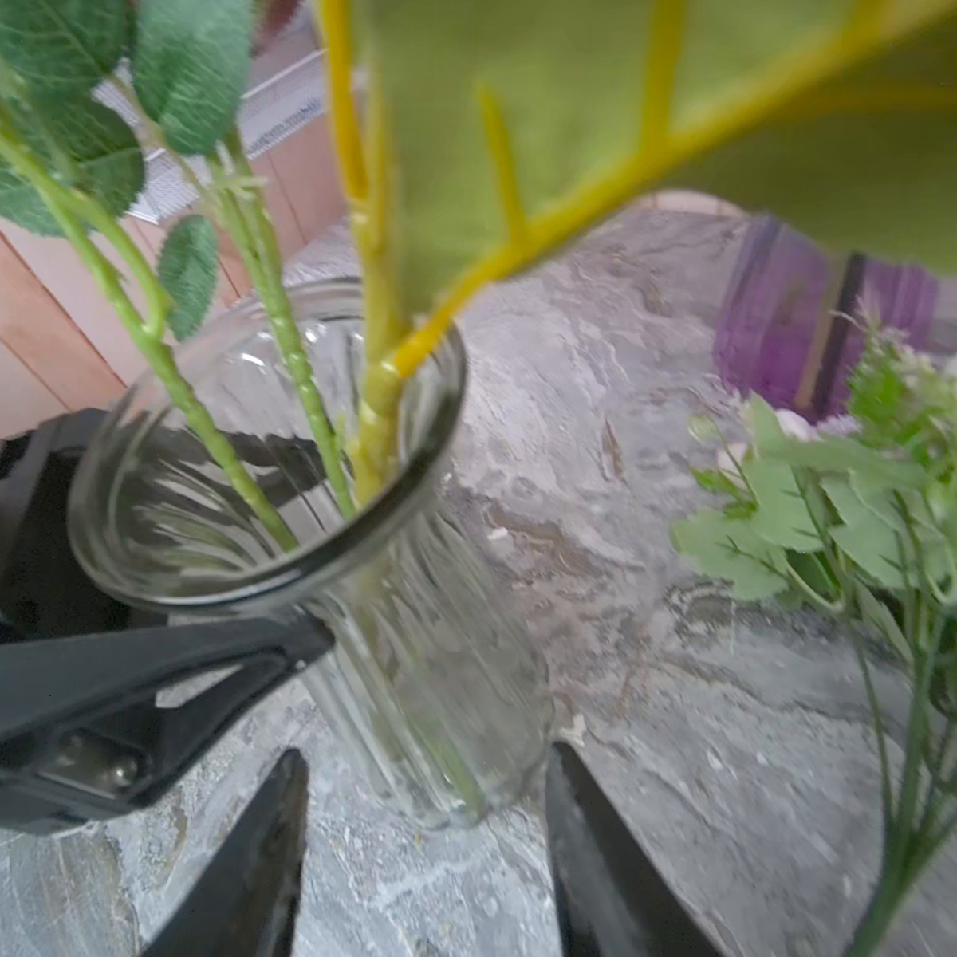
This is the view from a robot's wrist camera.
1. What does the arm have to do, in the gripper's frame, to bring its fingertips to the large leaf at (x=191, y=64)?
Left 61 mm; up 111 mm; forward 88 mm
